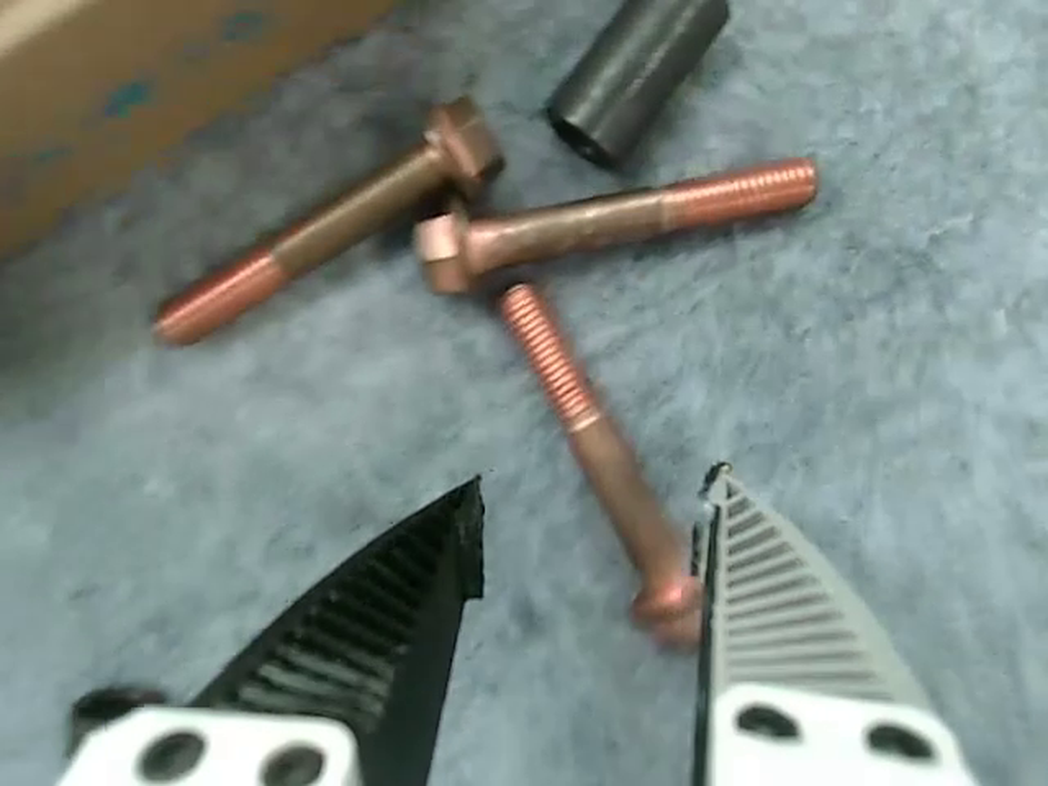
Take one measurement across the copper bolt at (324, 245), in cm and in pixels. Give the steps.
Actual size ≈ 7.2 cm
Edge pixels: (193, 342), (486, 127)
Size in pixels = sqrt((486 - 193)^2 + (342 - 127)^2) = 363 px
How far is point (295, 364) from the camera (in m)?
0.153
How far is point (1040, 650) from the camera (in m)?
0.147
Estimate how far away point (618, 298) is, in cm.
14.8
